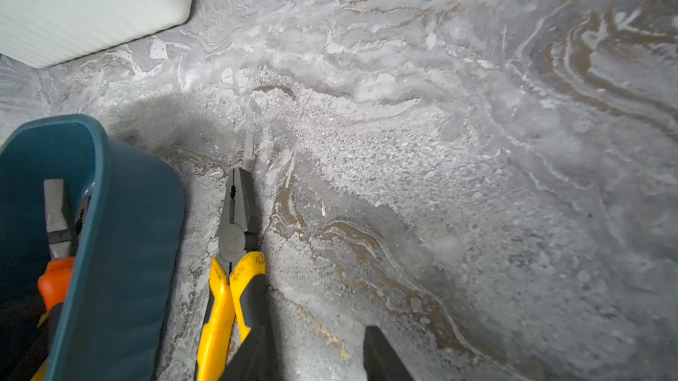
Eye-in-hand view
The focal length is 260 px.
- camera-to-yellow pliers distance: 15 cm
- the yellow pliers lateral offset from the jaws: 4 cm to the left
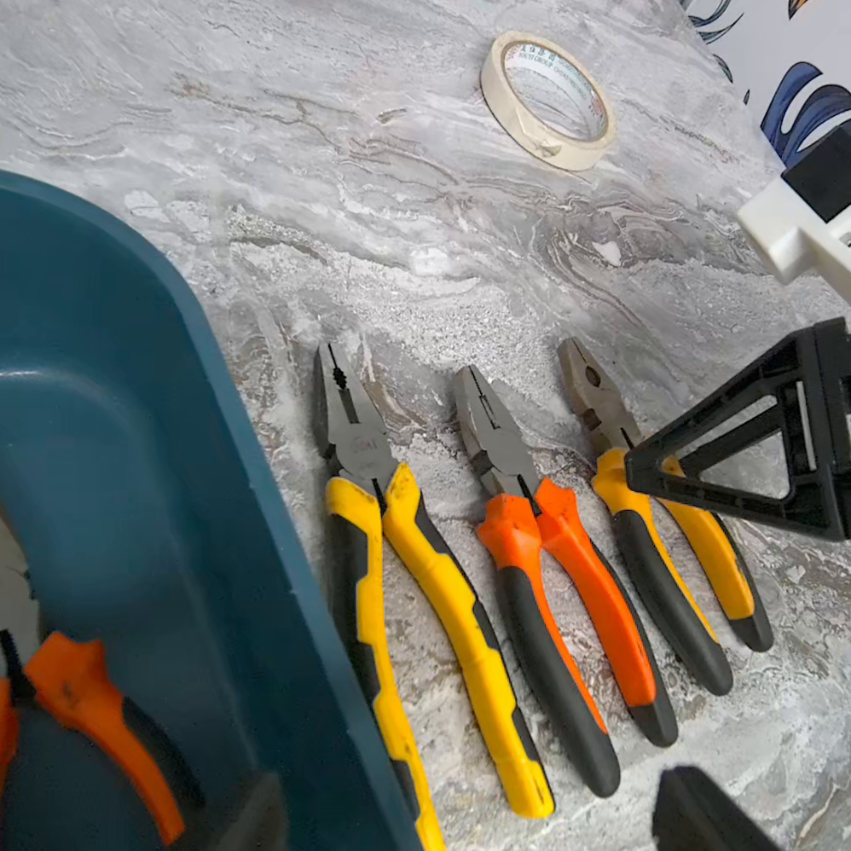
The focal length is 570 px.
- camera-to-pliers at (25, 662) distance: 14 cm
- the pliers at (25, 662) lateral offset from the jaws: 11 cm to the left
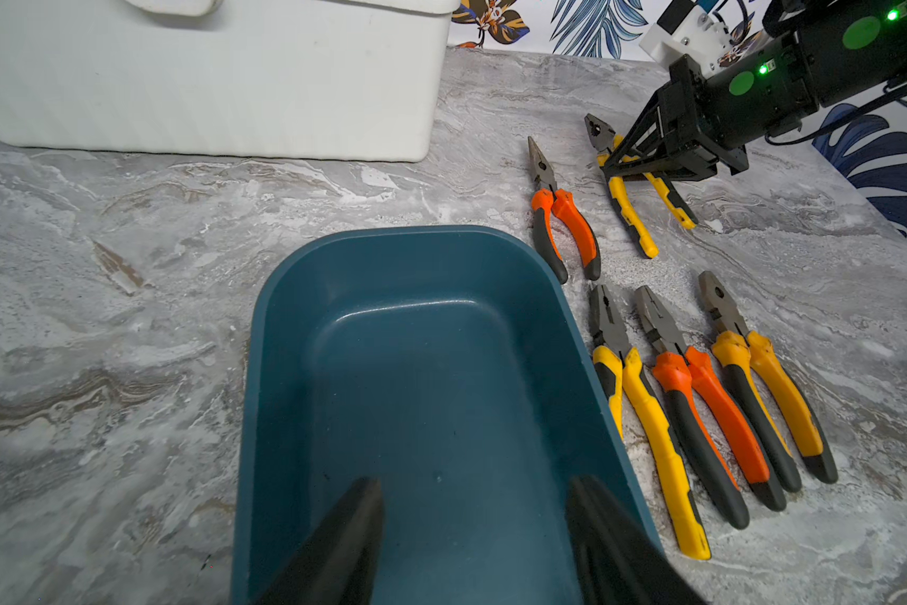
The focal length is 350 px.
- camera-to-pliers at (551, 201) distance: 33 cm
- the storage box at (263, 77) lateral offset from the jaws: 14 cm to the left
